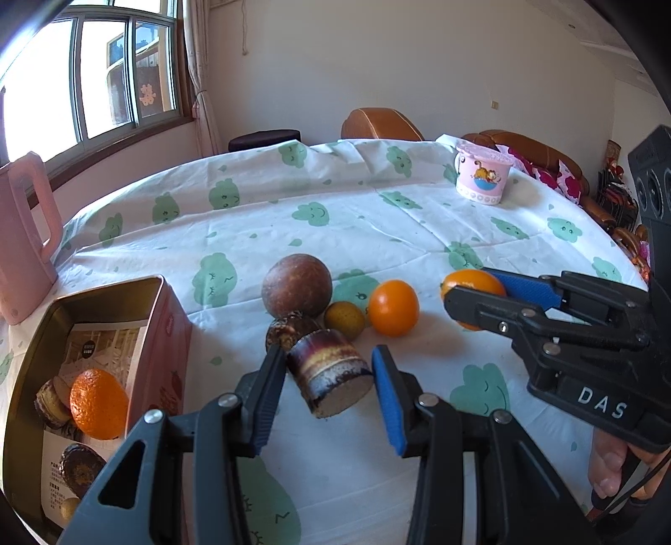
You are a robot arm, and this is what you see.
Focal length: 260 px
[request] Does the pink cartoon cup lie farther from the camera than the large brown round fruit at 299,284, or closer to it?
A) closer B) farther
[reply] B
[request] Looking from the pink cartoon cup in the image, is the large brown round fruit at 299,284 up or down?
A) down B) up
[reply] A
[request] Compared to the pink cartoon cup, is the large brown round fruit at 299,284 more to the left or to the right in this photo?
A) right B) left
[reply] B
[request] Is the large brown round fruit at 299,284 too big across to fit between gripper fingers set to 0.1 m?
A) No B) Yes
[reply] A
